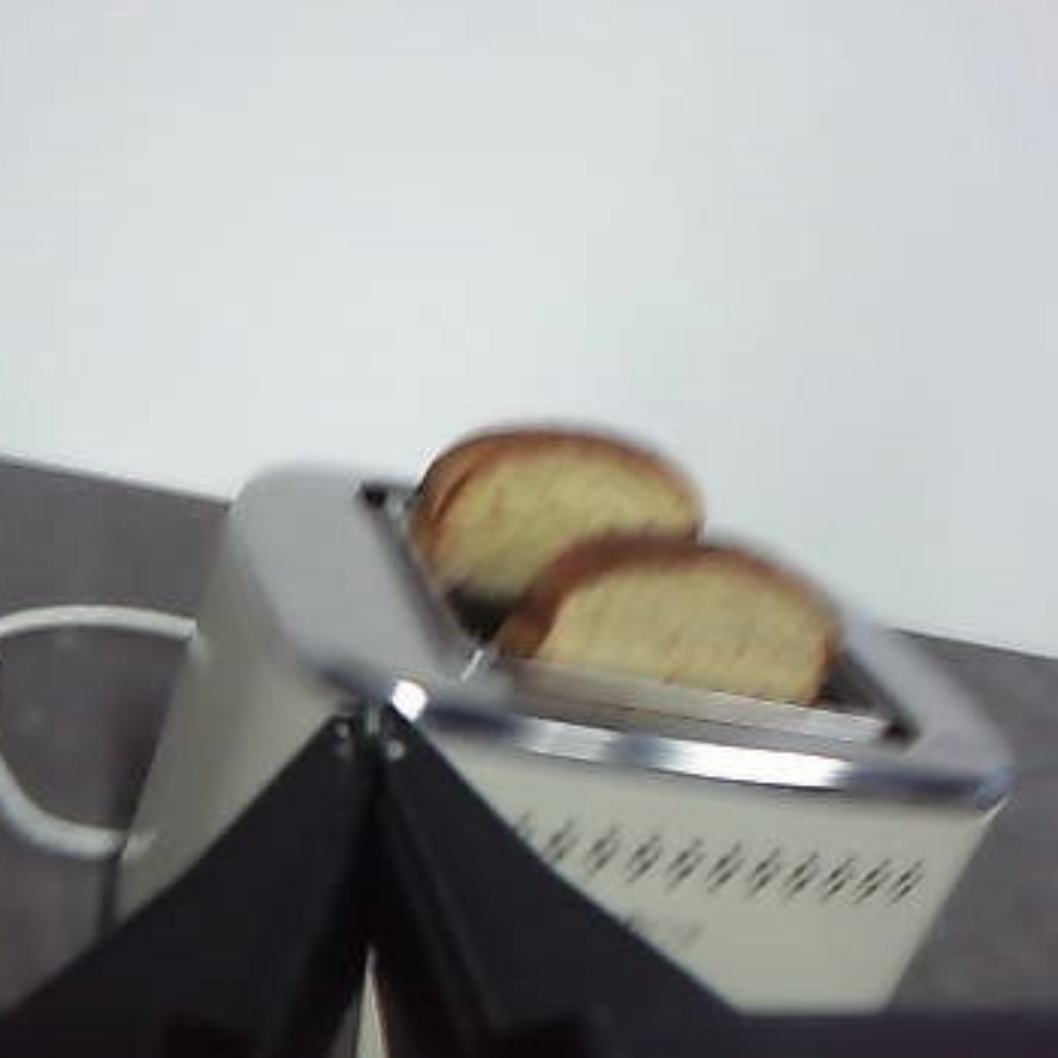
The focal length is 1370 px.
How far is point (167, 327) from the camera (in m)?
0.841
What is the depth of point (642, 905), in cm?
39.4
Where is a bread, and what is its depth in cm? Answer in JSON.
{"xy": [669, 609], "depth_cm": 39.8}
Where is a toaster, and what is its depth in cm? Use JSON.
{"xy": [784, 847], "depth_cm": 39.8}
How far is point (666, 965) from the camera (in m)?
0.083
